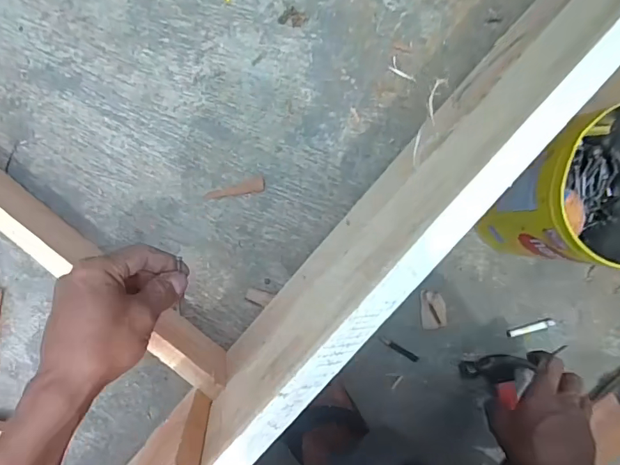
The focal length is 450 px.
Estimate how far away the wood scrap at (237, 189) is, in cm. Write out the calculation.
Edge pixels: (205, 195), (265, 183)
True size ≈ 7.3 cm
Apparent size = √((265 - 205)² + (195 - 183)²) = 61 px
Distance = focal length × true size / apparent size = 450 × 7.3 / 61 = 53.9 cm
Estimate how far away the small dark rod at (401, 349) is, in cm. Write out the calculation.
Edge pixels: (380, 338), (418, 360)
True size ≈ 5.7 cm
Apparent size = √((418 - 380)² + (360 - 338)²) = 44 px
Distance = focal length × true size / apparent size = 450 × 5.7 / 44 = 58.3 cm
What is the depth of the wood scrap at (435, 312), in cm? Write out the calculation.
Edge pixels: (433, 290), (433, 329)
True size ≈ 5.0 cm
Apparent size = 329 - 290 = 39 px
Distance = focal length × true size / apparent size = 450 × 5.0 / 39 = 57.7 cm
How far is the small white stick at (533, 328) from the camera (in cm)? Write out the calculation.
Edge pixels: (506, 334), (555, 321)
True size ≈ 6.5 cm
Apparent size = √((555 - 506)² + (334 - 321)²) = 51 px
Distance = focal length × true size / apparent size = 450 × 6.5 / 51 = 57.4 cm
